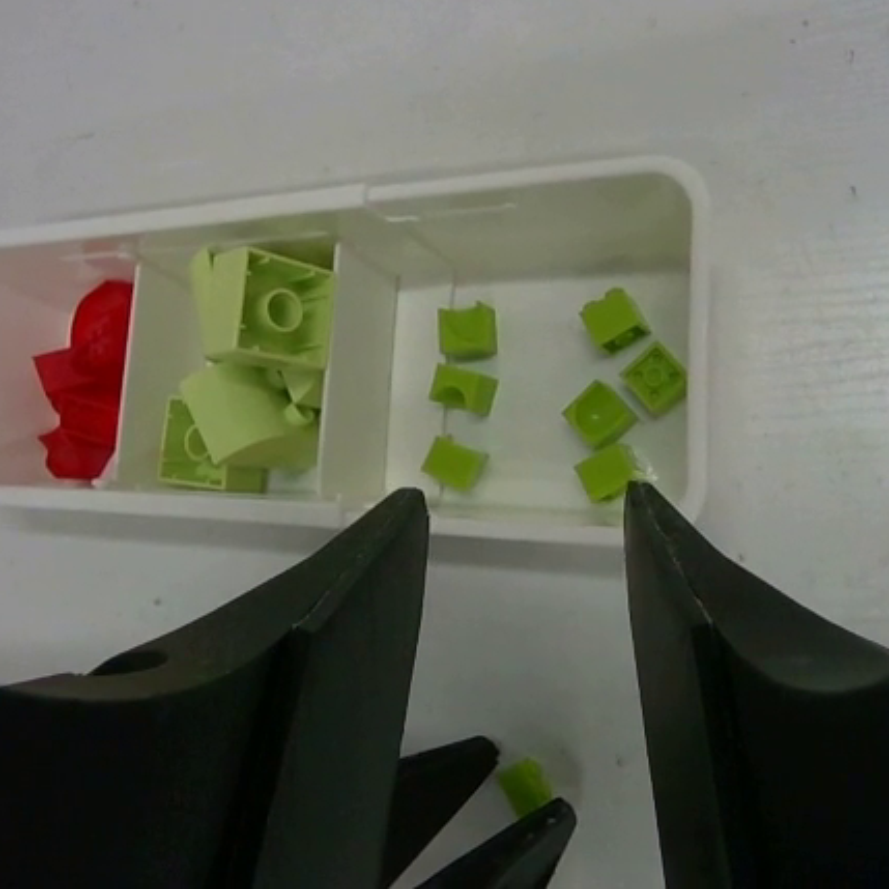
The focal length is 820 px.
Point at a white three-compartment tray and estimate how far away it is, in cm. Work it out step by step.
Pixel: (533, 241)
Endpoints: (301, 191), (301, 523)
Apparent span = 523 - 191 = 332 px
Physical span ≈ 9.8 cm
Depth = focal length · physical span / apparent span = 820 · 9.8 / 332 = 24.2 cm
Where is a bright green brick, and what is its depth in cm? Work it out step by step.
Pixel: (597, 413)
Endpoints: (580, 393), (618, 437)
Apparent span = √((618 - 580)² + (437 - 393)²) = 58 px
Physical span ≈ 1.8 cm
Depth = focal length · physical span / apparent span = 820 · 1.8 / 58 = 25.4 cm
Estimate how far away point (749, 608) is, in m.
0.088
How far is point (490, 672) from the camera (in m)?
0.268
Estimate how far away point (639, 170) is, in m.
0.208
